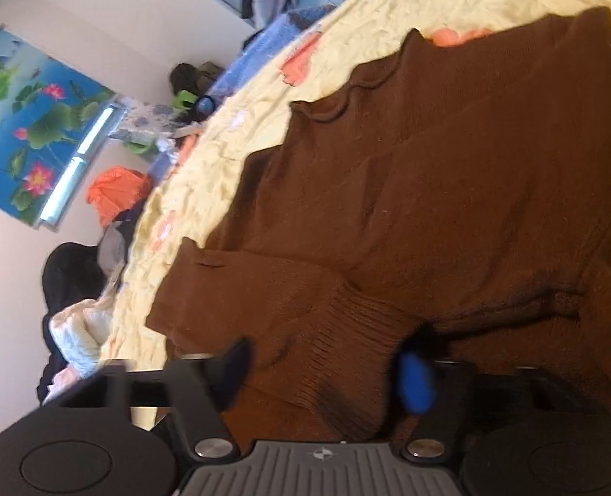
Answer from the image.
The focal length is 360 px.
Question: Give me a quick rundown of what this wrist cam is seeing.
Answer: The gripper is up close to a brown long-sleeved garment, with a ribbed cuff right in front of the jaws. Behind it, the tilted view shows some assorted items, pale walls and a blue picture with pink flowers.

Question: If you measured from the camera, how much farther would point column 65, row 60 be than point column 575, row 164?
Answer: ~2.03 metres

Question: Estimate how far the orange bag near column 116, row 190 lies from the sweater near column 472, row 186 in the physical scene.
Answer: ~1.66 metres

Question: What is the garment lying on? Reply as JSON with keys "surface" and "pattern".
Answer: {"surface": "cream-yellow fabric cover", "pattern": "pink-orange shapes"}

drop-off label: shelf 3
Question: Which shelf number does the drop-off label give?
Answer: The label gives shelf 3.

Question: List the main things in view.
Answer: A brown sweater, a patterned yellow cloth, a black gripper, an orange bag-like item, a blue floral picture and some piled fabric items.

